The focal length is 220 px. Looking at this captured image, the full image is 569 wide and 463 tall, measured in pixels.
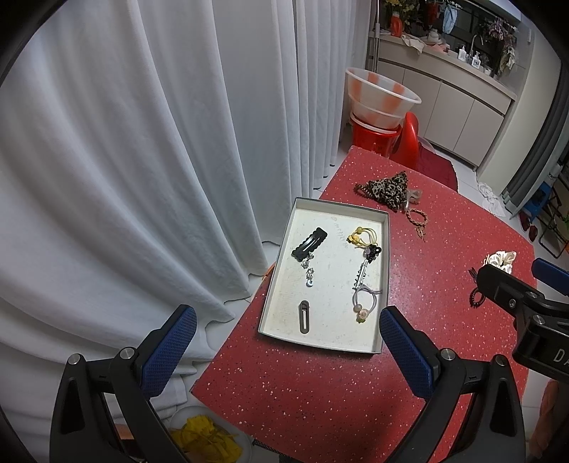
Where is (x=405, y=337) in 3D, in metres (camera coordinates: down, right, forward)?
(0.041, 0.052, 0.081)

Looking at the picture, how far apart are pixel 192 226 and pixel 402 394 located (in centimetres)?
56.2

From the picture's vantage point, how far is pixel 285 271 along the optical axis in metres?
0.421

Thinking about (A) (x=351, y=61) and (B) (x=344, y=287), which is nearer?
(B) (x=344, y=287)

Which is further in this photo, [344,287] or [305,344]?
[344,287]

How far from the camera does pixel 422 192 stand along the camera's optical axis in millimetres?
512

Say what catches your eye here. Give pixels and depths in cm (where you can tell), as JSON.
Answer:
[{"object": "dark slim clip", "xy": [304, 316], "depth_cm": 37.3}, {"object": "black hair clip", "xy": [309, 243], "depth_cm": 44.0}, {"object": "white curtain", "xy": [142, 160], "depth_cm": 29.6}, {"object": "leopard scrunchie", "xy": [389, 189], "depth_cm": 47.8}, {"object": "yellow hair tie", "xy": [363, 235]}, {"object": "shallow white tray", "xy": [385, 281], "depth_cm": 38.0}]

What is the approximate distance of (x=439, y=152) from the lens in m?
1.463

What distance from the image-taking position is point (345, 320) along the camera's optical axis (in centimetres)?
36.5

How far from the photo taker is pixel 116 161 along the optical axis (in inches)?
10.29

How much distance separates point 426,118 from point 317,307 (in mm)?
1779

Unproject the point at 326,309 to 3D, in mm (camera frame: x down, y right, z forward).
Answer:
(118, 71, 377)

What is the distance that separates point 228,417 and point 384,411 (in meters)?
0.275

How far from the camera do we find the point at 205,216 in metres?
0.485

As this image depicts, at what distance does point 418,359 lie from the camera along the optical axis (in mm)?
68

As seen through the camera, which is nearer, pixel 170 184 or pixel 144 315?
pixel 170 184

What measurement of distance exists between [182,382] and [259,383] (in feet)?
2.285

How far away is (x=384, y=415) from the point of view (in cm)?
26.9
